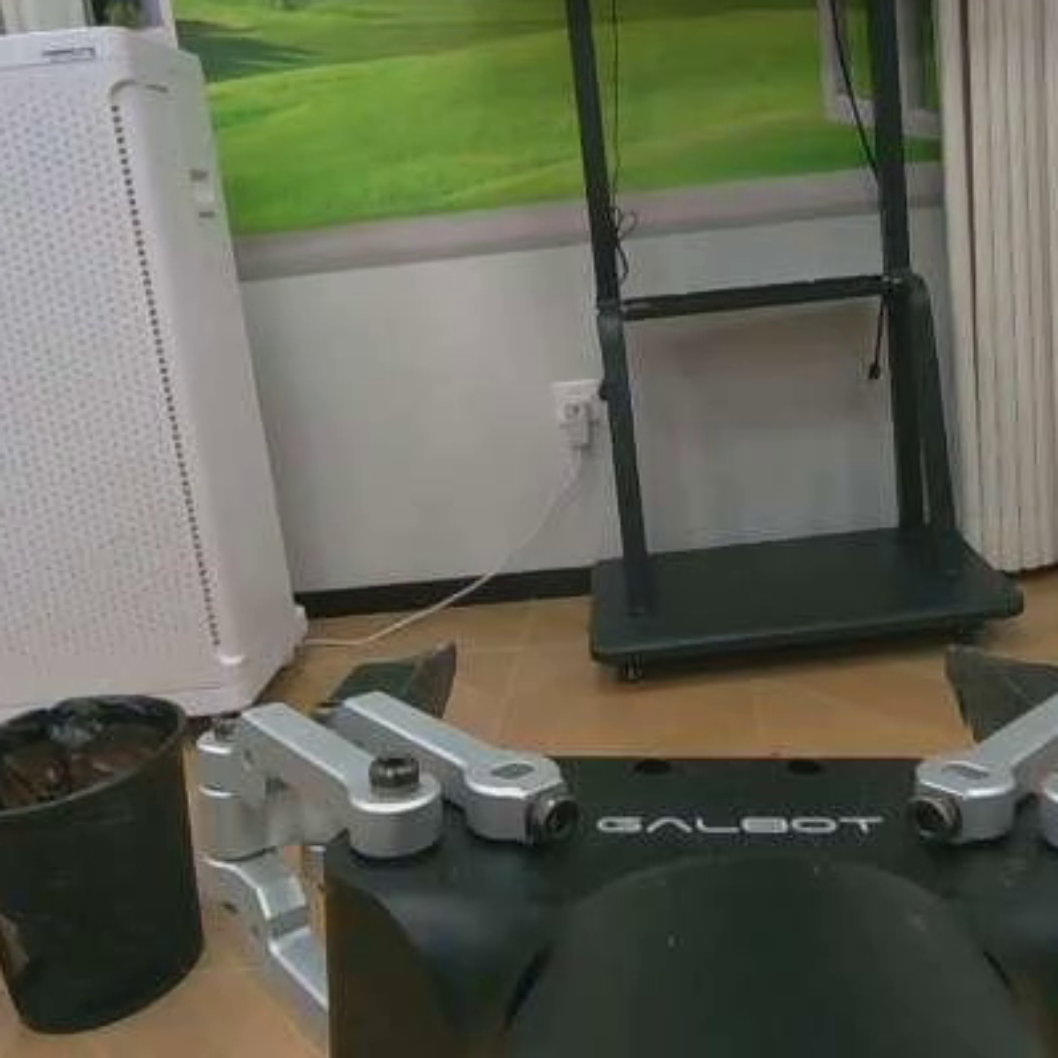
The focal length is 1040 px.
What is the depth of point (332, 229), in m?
1.944
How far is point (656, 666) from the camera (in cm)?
173.2
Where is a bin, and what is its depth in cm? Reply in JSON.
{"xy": [70, 860], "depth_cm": 98.1}
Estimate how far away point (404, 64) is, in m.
1.882
